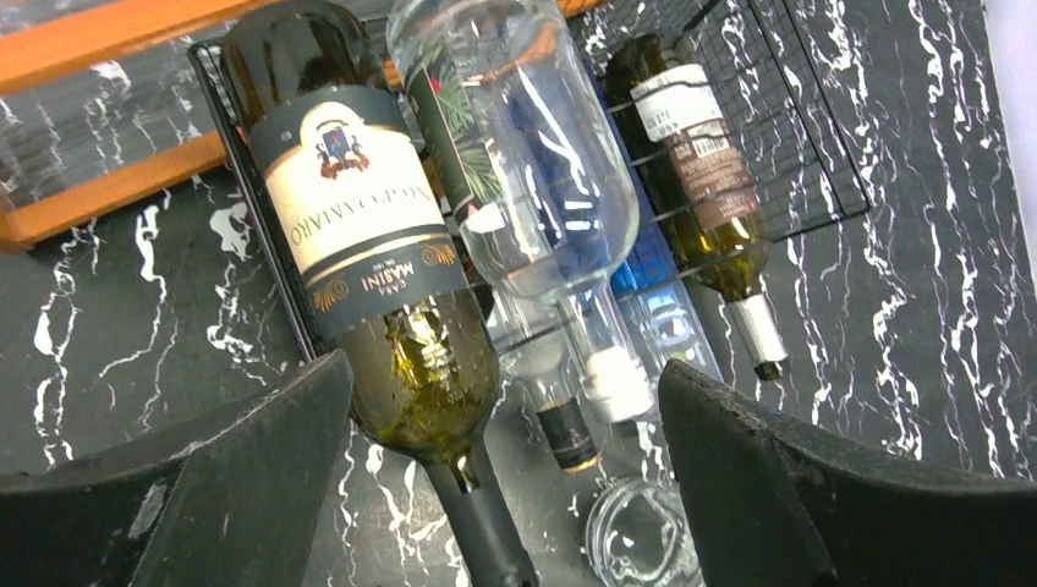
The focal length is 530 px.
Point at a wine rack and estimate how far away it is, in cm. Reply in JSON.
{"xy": [746, 36], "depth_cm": 53.8}
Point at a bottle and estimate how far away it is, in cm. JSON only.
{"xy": [390, 300], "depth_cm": 22.2}
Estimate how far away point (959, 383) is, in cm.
55.4
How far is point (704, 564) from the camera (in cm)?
11.3
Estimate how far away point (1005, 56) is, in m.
0.651
